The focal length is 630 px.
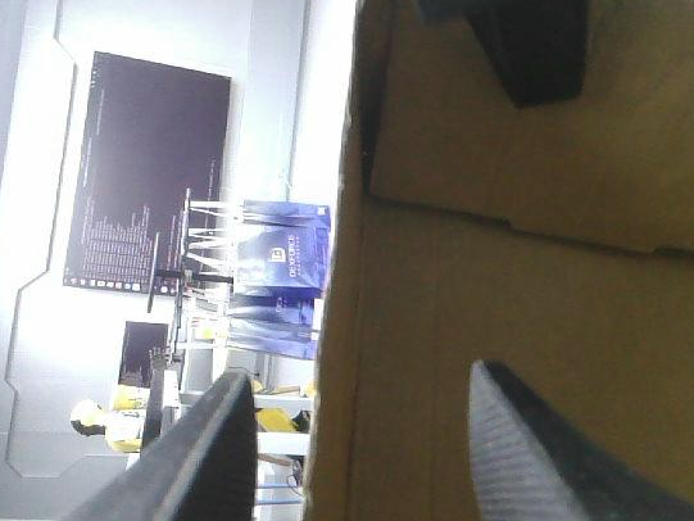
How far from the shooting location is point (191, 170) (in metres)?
3.909

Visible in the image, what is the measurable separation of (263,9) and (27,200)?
182.9 cm

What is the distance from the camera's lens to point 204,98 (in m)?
3.932

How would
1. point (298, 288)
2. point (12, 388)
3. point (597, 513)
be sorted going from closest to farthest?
point (597, 513) < point (298, 288) < point (12, 388)

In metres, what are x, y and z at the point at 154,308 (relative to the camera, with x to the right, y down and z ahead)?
(-1.156, 0.289, 3.849)

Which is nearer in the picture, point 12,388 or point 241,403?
point 241,403

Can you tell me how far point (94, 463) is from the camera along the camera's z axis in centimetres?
377.4

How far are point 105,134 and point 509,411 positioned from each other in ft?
13.419

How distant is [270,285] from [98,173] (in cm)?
206.1

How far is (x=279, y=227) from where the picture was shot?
2.312 meters

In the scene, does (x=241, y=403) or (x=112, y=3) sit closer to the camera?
(x=241, y=403)

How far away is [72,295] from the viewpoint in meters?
3.797

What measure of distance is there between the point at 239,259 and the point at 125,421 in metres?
0.729

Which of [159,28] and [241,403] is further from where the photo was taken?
[159,28]

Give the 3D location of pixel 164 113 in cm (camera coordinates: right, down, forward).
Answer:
(-111.4, -90.2, 389.3)

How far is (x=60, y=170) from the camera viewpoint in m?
3.791

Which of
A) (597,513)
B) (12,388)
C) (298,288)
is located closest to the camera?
(597,513)

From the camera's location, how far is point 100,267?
381.5cm

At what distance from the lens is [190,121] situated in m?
3.915

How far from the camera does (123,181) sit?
12.598 ft

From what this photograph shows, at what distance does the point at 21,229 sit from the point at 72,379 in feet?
3.037

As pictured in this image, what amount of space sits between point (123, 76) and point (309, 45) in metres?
1.142

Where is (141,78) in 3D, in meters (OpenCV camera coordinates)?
(-1.249, -1.109, 3.878)
